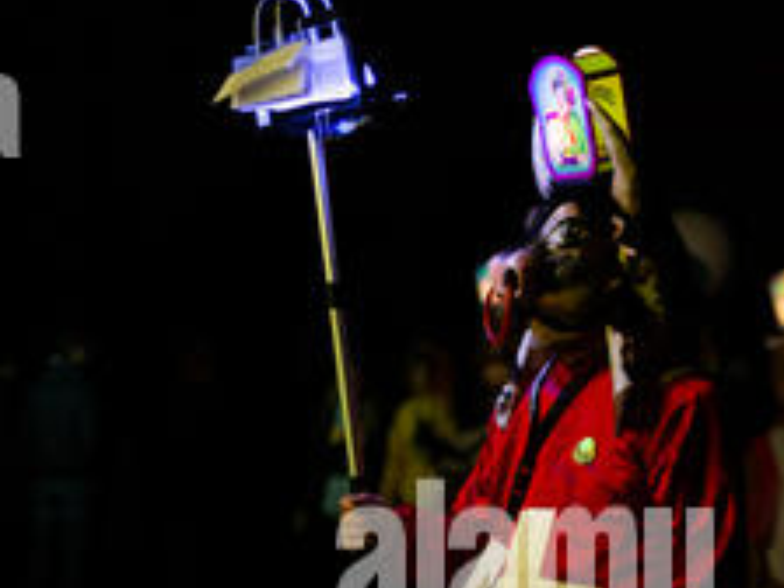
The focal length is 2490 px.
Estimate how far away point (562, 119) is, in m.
5.102
